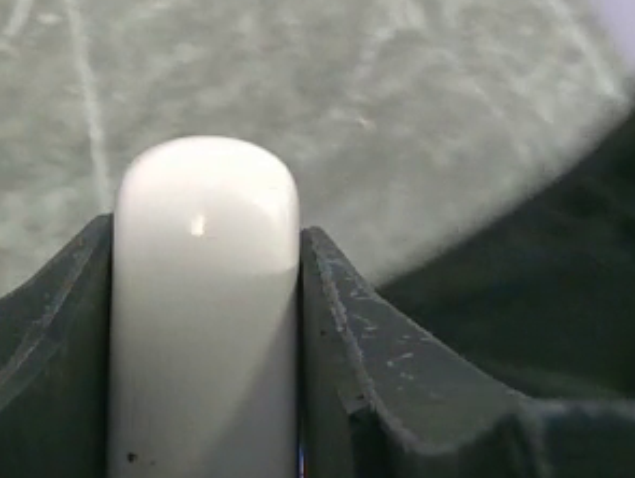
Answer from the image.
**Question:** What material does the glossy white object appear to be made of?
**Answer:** Apparently smooth, hard plastic.

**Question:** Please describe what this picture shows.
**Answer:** A smooth, glossy white object with a rounded end is positioned between two dark gripper fingers, above a mottled grey surface with a curved edge.

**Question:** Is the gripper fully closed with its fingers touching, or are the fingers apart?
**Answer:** Apart, with an object between them.

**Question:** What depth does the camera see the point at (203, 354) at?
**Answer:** 0.121 m

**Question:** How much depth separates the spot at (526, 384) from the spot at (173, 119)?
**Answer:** 0.223 m

